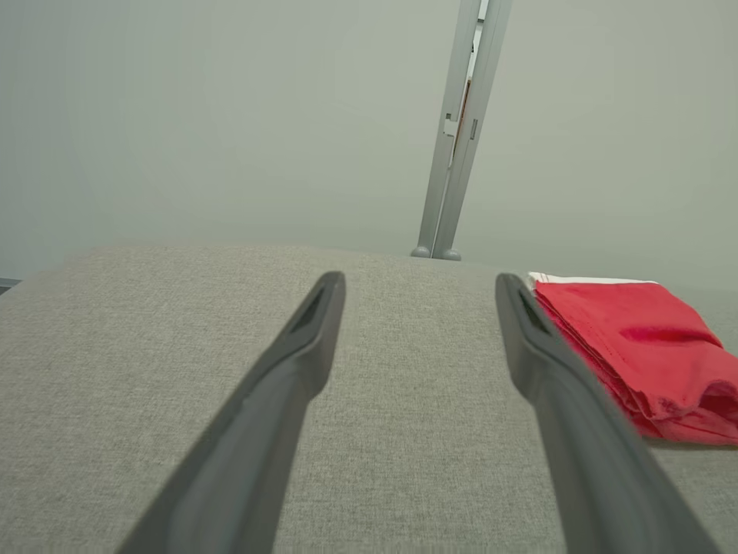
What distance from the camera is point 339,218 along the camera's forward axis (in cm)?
74.7

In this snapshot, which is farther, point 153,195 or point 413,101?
point 153,195

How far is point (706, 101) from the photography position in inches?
23.62

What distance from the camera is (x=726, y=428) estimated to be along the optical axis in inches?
8.86

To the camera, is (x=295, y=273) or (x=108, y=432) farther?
(x=295, y=273)

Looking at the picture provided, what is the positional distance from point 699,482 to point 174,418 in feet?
1.083

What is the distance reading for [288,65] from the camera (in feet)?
2.013

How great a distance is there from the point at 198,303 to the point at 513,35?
0.612 meters

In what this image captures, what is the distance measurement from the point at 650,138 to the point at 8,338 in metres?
0.918

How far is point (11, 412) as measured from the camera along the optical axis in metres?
0.235

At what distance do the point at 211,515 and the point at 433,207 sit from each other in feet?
2.336

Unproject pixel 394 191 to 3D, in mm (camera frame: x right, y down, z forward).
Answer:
(50, -165, 715)

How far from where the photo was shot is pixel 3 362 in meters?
0.271

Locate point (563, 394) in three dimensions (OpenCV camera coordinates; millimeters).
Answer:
(37, 22, 68)

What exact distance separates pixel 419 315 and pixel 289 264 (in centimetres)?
15.3

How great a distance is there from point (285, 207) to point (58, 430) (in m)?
0.558

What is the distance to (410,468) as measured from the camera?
0.217 meters

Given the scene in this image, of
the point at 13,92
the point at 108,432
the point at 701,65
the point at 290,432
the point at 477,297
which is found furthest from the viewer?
the point at 13,92

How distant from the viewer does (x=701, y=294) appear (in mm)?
454

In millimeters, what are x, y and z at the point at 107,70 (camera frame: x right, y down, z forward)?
(-426, -336, 626)

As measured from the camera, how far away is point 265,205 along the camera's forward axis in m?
0.738

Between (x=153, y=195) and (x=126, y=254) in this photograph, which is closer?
(x=126, y=254)

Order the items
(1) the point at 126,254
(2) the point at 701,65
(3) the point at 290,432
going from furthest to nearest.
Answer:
(2) the point at 701,65, (1) the point at 126,254, (3) the point at 290,432
